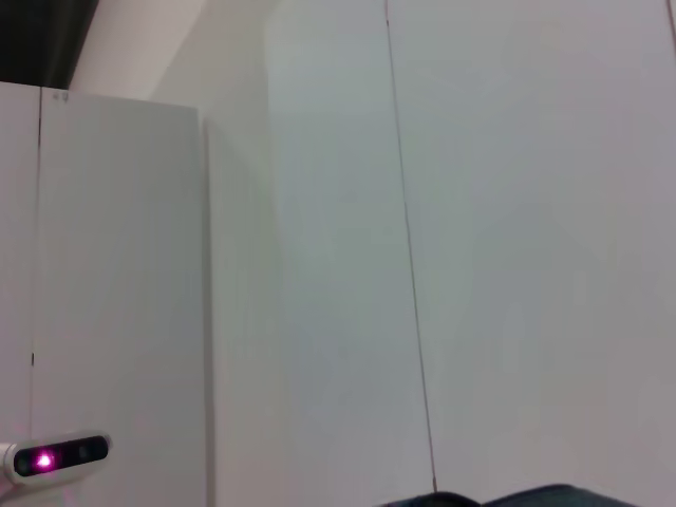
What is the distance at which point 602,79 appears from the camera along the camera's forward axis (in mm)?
618

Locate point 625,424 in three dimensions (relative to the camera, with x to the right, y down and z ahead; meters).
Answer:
(0.253, 0.151, 0.582)

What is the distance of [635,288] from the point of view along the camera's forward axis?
0.581 meters

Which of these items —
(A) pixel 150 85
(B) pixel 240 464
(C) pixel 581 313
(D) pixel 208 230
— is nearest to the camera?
(C) pixel 581 313

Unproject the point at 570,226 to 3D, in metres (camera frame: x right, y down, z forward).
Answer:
(0.225, -0.030, 0.641)

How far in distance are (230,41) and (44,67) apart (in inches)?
105.25

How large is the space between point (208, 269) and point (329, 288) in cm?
65.0

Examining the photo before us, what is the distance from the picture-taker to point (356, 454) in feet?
3.109

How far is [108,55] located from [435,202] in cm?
237.0

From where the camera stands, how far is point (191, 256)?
1.595 m

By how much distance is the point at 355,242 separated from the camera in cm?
97.0

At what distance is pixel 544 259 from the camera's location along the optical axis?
2.186 feet

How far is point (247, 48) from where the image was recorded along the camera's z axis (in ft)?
4.699

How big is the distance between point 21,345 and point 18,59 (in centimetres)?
333.1

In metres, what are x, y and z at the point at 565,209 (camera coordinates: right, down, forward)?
(0.222, -0.047, 0.647)

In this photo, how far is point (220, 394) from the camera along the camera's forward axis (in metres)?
1.503

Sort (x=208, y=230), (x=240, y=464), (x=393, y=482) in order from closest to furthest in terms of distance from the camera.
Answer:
(x=393, y=482)
(x=240, y=464)
(x=208, y=230)

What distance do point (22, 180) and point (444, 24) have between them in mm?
1099

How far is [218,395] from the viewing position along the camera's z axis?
1.510 meters

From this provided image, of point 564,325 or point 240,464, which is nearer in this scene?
point 564,325

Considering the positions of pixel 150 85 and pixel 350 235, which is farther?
pixel 150 85

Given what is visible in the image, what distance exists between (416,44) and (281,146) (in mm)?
400
